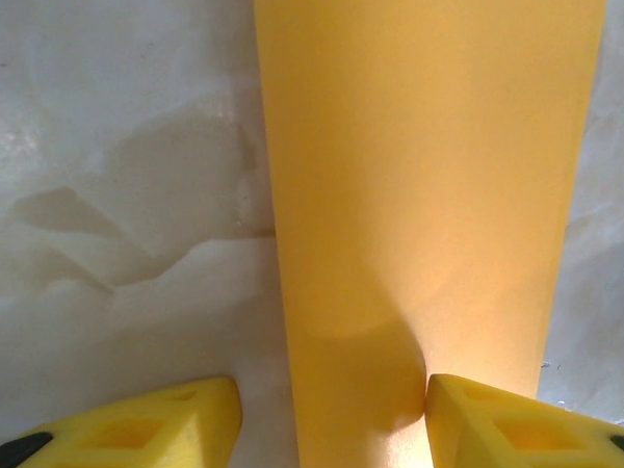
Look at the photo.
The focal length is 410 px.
Operator: Tell me the sideways distance I'd have to cover to line up with the orange sheet seen at (x=425, y=110). (in mm) Answer in JSON. Positive means left.
Robot: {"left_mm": -21}
Operator: From the wrist camera's point of view, how high or low is the orange sheet seen at (x=425, y=110) relative to the gripper's aim? (in mm) Answer in JSON. Use signs: + is up.
Robot: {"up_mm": 59}
Operator: Question for the scene: gripper goes 9 millimeters ahead in its facing direction — is the orange sheet seen at (x=425, y=110) still beyond it? Answer in JSON.
Robot: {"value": true}
